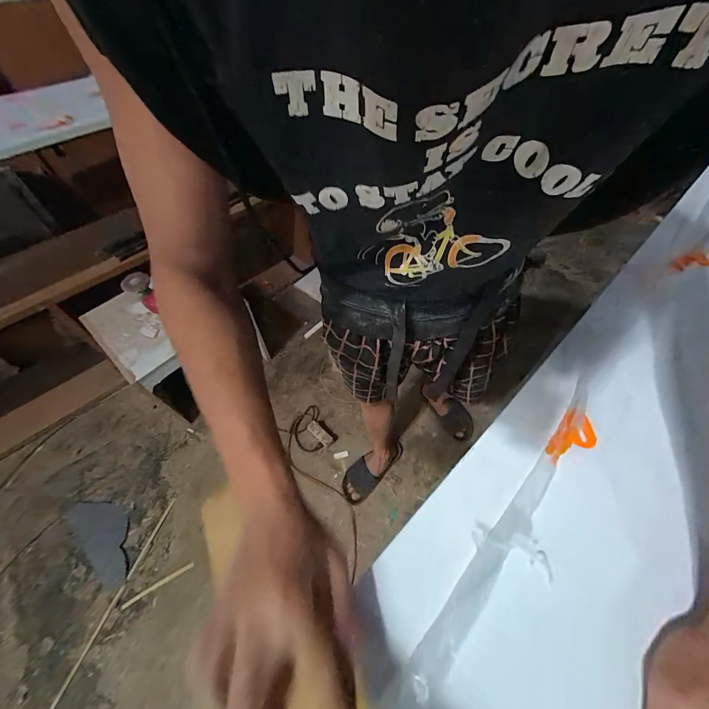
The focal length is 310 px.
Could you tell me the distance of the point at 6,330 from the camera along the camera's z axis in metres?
1.145

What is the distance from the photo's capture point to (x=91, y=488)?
3.894ft

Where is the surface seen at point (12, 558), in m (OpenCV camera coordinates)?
(-1.176, 0.700, 1.070)

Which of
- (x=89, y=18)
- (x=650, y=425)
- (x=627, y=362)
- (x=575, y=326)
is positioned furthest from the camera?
(x=575, y=326)

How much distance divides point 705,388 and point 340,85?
49.0 cm

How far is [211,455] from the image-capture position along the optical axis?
1270 millimetres

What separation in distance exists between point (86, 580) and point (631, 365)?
154.7 centimetres

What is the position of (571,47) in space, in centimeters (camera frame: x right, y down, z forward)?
(10.5, -14.9, 15.1)

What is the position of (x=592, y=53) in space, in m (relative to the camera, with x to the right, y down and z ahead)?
(0.116, -0.147, 0.153)

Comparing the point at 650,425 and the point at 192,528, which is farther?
the point at 192,528

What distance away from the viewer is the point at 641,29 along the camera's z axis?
14.5cm

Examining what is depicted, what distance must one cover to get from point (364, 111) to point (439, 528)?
12.89 inches

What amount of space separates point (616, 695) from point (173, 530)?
4.136ft

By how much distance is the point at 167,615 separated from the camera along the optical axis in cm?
96.1

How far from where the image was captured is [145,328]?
1099 millimetres

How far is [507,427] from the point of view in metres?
0.345

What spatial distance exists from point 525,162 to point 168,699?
1.421m

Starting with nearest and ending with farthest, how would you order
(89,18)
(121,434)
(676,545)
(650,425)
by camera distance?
(89,18) < (676,545) < (650,425) < (121,434)

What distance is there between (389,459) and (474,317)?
31.46 inches

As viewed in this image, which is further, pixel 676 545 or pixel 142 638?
pixel 142 638

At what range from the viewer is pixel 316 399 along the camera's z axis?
52.60 inches

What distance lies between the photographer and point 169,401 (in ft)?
3.811

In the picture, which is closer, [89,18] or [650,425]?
[89,18]
